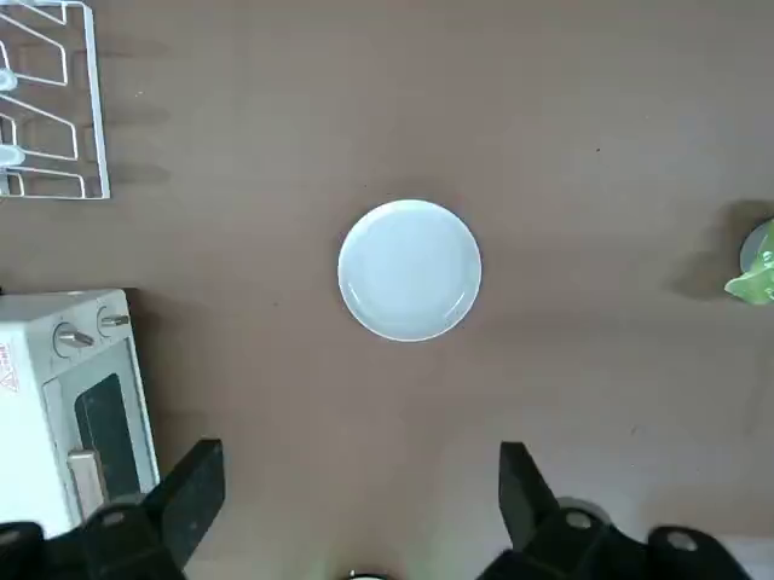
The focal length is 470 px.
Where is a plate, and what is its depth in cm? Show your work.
Pixel: (409, 259)
Endpoints: (338, 270), (480, 270)
Span in the image = 480 - 338 = 142 px
True span: about 18.4 cm
Distance from the camera = focal length * true span / span in the image = 470 * 18.4 / 142 = 60.9 cm
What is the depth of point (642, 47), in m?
0.57
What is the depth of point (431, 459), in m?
0.68
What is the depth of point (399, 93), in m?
0.58
